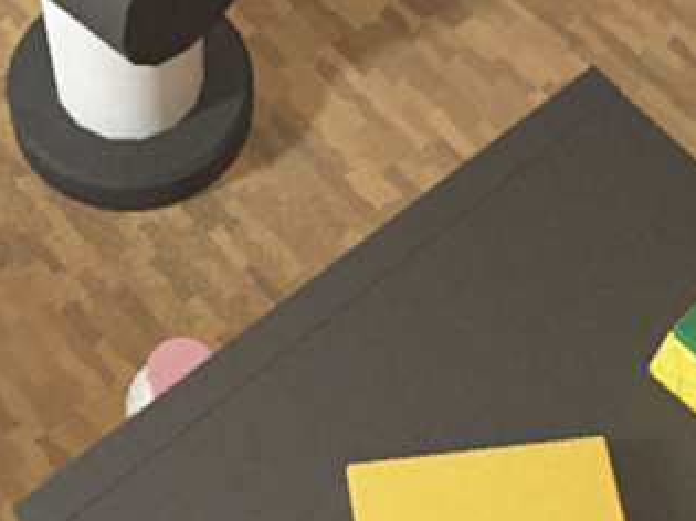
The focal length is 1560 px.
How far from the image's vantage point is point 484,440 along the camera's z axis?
57.4 centimetres

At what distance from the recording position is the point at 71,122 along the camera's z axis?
2.795 ft

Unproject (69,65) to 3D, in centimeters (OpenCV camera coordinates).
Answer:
(-14.4, -10.1, 79.8)

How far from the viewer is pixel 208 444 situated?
56.6 centimetres

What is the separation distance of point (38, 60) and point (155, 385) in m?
0.272

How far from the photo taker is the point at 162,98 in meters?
0.824

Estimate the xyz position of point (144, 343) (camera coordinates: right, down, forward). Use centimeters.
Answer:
(-10.9, 4.4, 83.5)

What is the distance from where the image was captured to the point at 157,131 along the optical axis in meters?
0.852

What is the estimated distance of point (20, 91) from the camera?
859 millimetres

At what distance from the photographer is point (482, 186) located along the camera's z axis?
2.035 feet

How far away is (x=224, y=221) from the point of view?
0.870m

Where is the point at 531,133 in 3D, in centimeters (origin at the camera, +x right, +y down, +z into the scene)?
(7.4, -5.1, 63.2)

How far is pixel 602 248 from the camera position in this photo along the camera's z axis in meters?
0.612
